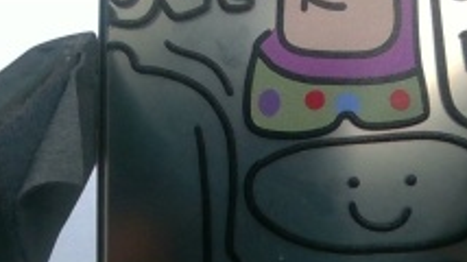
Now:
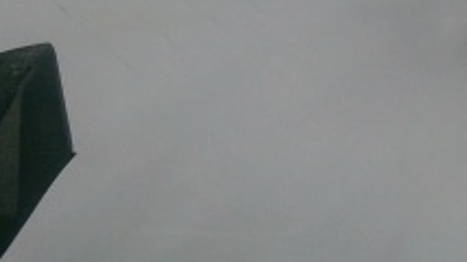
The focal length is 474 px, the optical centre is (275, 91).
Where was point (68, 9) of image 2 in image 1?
out of view
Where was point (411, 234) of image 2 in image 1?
out of view
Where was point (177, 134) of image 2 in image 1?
out of view
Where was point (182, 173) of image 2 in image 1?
out of view
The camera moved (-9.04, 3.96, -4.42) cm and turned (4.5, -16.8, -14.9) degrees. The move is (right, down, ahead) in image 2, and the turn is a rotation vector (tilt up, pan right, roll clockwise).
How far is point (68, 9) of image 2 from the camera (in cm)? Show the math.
Match in image 1: out of view, so can't triangulate
Depth by eye ~ 26.8 cm
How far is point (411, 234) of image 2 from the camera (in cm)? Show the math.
Match in image 1: out of view, so can't triangulate
Depth by eye ~ 18.9 cm
